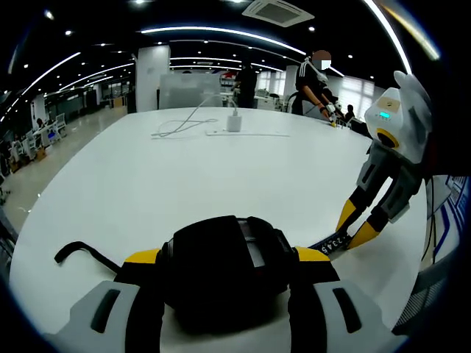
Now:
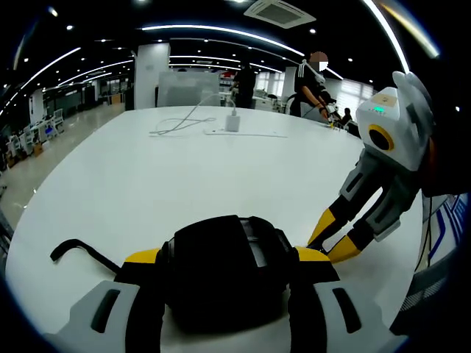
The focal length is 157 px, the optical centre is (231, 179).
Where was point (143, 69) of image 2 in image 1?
[144, 72]
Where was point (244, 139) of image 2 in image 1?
[246, 139]
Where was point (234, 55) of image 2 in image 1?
[234, 55]
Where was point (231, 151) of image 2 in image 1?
[233, 151]
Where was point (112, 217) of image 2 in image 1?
[114, 219]
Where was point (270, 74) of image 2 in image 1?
[271, 73]
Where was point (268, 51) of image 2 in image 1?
[269, 50]
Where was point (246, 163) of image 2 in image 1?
[248, 163]
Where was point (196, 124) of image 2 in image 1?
[198, 125]
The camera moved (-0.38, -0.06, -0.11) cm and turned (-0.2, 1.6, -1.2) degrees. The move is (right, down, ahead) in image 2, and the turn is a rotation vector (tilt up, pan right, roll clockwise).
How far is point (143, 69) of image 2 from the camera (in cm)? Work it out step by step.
Match in image 1: (144, 72)
Lens distortion: too large to triangulate
Depth ≈ 323.6 cm
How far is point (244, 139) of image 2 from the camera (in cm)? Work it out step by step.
Match in image 1: (246, 139)
Lens distortion: small
Corrected for the turn = (246, 139) rotated by (0.2, -1.6, 1.2) degrees = (242, 139)
Disparity in x = 242 − 244 = -2 px, too small to triangulate
Depth ≈ 44.7 cm
